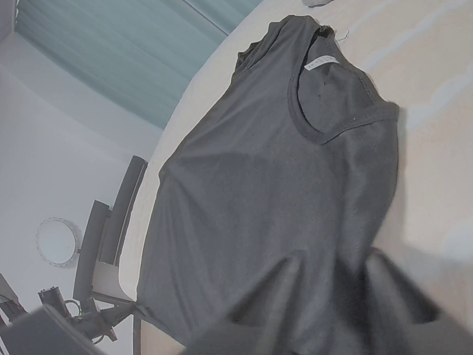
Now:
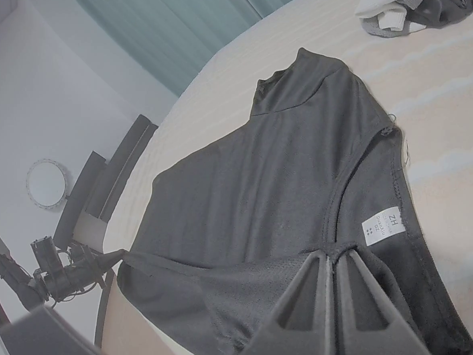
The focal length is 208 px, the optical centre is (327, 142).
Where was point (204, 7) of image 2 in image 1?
[173, 38]
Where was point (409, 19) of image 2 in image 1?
out of view
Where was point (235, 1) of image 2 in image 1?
[201, 26]
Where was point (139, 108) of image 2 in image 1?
[132, 150]
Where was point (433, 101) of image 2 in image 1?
[357, 28]
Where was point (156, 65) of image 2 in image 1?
[139, 105]
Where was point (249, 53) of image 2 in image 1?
[220, 64]
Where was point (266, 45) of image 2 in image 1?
[233, 52]
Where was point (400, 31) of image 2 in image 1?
out of view
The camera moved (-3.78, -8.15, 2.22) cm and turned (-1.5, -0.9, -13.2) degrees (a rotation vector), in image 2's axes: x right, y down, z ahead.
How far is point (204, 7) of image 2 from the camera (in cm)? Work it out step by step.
Same point in image 1: (173, 38)
Lens distortion: too large to triangulate
Depth by eye ≈ 137.7 cm
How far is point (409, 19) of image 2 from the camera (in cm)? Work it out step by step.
Same point in image 1: out of view, so can't triangulate
Depth by eye ≈ 26.5 cm
